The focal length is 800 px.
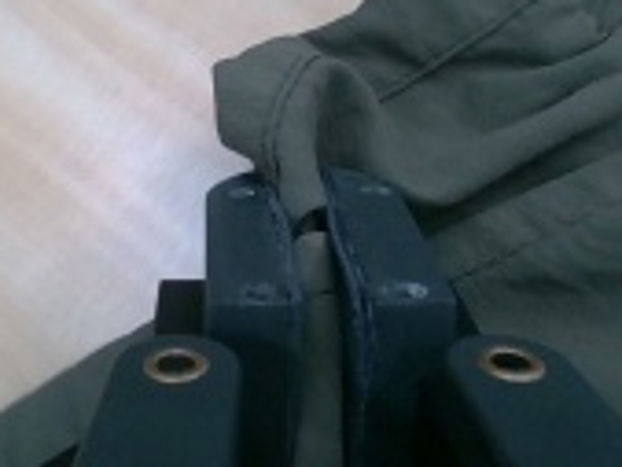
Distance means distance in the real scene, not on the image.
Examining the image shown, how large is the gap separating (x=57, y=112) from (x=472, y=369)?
0.294 feet

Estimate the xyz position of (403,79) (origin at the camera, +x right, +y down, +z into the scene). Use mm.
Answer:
(13, -23, 119)

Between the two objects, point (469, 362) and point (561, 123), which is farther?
point (561, 123)

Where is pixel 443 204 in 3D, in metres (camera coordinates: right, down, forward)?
(0.017, -0.004, 0.104)

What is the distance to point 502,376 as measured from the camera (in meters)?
0.07

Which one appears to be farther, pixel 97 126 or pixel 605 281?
pixel 97 126

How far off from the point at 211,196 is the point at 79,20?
0.207 feet

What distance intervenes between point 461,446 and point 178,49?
0.302 feet

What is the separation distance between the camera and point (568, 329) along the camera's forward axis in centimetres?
9.6

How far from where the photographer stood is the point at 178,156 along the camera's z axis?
126 millimetres

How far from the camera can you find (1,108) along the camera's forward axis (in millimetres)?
134

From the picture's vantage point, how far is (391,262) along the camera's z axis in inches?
3.29

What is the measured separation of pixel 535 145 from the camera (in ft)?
0.35

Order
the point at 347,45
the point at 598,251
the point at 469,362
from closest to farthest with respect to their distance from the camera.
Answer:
the point at 469,362 → the point at 598,251 → the point at 347,45

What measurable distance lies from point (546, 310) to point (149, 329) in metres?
0.05

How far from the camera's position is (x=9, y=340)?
0.12m

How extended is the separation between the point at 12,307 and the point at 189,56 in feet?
0.17

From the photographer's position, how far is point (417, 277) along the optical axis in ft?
0.27

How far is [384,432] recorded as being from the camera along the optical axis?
0.268 ft

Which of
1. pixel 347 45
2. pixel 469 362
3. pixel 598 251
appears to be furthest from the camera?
pixel 347 45

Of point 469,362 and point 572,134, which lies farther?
point 572,134

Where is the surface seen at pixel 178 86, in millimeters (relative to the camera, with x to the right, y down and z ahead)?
(-23, -25, 134)

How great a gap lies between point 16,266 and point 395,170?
60 millimetres
